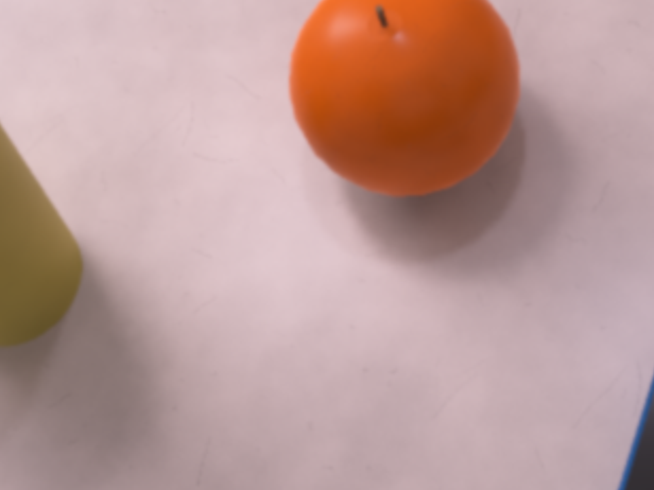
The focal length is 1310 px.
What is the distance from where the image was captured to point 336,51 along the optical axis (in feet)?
1.425

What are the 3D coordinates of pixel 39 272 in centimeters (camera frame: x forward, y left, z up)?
(46.9, 10.2, -0.9)

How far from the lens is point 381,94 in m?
0.428

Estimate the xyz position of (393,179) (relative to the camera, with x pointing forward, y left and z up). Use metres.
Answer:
(0.446, -0.023, 0.023)

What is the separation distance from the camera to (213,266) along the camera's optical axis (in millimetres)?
497

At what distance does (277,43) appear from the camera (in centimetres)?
52.9

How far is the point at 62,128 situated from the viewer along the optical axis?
0.537 metres

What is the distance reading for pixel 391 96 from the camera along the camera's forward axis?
42.7 cm

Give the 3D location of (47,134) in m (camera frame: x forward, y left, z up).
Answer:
(0.537, 0.114, 0.046)

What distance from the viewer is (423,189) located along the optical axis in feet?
1.494

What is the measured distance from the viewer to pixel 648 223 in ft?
1.524

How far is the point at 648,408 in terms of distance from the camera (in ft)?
1.417
